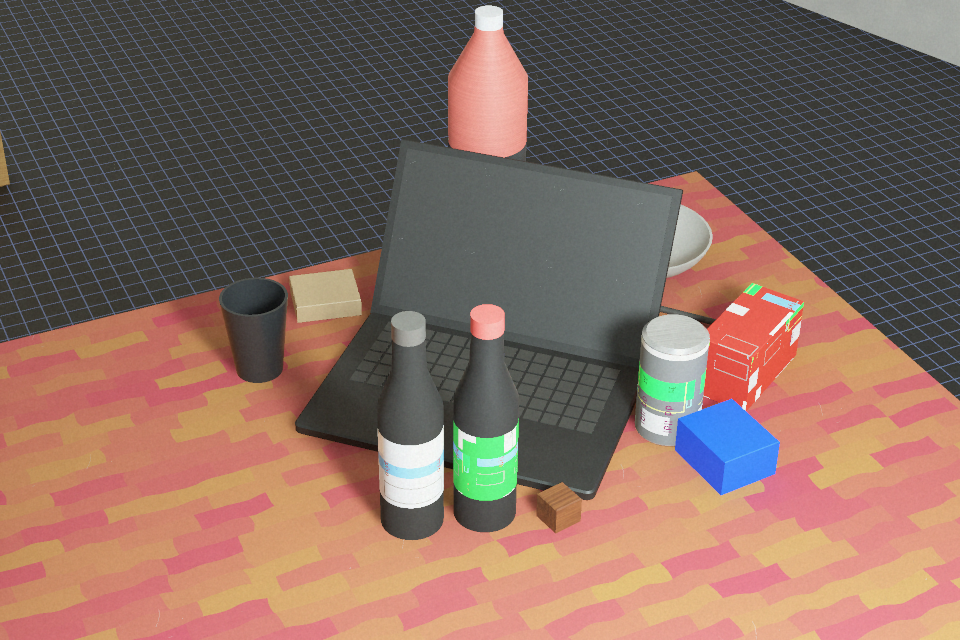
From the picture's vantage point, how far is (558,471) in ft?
5.29

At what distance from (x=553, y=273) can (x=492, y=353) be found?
33.3cm

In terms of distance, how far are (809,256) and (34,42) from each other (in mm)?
2003

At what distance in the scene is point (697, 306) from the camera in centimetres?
186.4

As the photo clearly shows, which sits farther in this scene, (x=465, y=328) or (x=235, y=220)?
(x=235, y=220)

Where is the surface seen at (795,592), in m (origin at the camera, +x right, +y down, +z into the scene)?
(0.286, 0.247, 1.496)

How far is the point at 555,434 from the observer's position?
5.438ft

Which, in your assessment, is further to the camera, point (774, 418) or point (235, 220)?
point (235, 220)

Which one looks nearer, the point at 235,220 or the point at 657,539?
the point at 657,539

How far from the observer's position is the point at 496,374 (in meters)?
1.47

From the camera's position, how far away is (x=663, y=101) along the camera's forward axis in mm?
3865

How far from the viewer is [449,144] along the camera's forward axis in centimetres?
184.6

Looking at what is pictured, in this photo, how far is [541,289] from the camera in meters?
1.77

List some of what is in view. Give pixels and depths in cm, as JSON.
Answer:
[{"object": "block", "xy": [559, 507], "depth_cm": 154.2}]

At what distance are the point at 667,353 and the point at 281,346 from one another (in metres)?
0.41

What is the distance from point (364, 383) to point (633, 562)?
0.36 m

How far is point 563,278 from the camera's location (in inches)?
69.59

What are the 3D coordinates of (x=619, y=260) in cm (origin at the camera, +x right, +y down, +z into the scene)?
(14.8, -6.3, 175.1)
